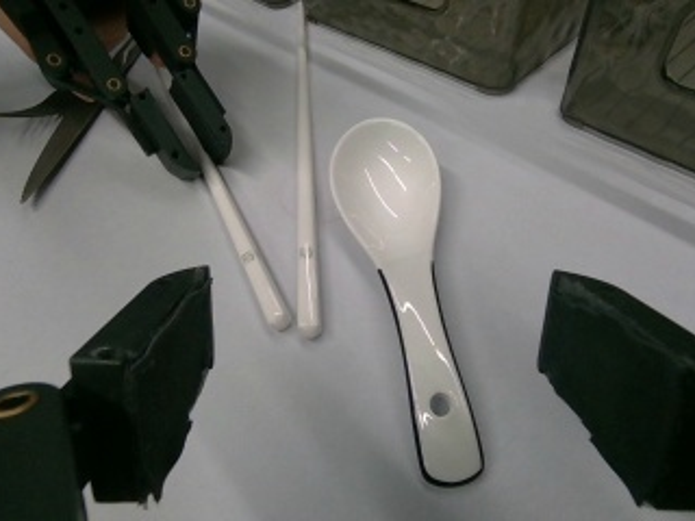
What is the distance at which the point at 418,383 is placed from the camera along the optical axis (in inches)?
5.76

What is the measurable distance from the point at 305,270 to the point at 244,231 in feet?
0.115

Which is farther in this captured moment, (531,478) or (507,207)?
(507,207)

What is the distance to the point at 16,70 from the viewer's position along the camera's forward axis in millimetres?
314

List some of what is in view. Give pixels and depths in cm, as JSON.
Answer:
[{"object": "spoon", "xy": [409, 250], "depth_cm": 17.7}]

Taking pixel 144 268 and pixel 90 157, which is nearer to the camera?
pixel 144 268

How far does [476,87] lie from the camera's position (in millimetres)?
232

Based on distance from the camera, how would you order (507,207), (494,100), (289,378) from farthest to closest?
(494,100) > (507,207) > (289,378)

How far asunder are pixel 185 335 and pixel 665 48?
0.609 ft

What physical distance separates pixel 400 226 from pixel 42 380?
0.145 m

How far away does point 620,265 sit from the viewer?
0.537ft

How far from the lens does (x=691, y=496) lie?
7.0cm

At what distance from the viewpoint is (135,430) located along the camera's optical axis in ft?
0.196

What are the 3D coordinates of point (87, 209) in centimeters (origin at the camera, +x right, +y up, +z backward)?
(-12.3, 2.4, -21.9)

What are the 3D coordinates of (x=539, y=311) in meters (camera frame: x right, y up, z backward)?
(0.063, -0.017, -0.158)

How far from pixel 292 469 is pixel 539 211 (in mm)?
128

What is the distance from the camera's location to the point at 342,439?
0.464 feet

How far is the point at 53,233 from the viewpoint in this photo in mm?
213
